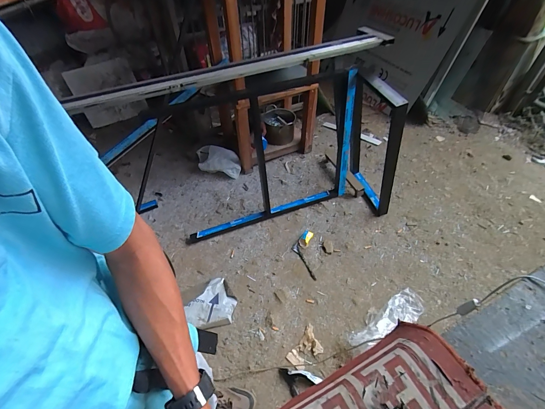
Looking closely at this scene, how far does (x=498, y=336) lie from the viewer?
47.2cm

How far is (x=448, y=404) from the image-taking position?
41.3cm

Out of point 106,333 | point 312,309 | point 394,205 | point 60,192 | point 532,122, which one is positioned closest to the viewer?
point 60,192

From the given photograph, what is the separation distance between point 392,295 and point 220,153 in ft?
4.29

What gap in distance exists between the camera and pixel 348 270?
1.37 metres

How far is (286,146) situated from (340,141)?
499mm

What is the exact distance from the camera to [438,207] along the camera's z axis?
5.318 feet

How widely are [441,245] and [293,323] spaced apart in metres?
0.88

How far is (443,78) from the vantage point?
2.12 m

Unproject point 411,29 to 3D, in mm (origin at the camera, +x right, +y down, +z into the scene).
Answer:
(1004, -1261, 1991)

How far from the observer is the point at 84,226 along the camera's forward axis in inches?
10.01

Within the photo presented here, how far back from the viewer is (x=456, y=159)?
1.89 meters

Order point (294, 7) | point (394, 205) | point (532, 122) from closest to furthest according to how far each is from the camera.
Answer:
point (394, 205)
point (294, 7)
point (532, 122)

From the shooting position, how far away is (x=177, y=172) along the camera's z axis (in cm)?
194.5

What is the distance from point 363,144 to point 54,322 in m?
2.07

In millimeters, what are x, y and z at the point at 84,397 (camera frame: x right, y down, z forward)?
(-169, 173, 248)

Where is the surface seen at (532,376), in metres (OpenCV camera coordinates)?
(0.409, 0.271, 0.434)

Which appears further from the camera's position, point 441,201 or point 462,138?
point 462,138

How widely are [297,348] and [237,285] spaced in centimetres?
39.6

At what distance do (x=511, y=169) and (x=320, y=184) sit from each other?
1.28 meters

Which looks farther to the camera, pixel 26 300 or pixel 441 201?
pixel 441 201

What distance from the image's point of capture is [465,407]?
16.08 inches

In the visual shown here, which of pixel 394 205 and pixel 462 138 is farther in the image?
pixel 462 138
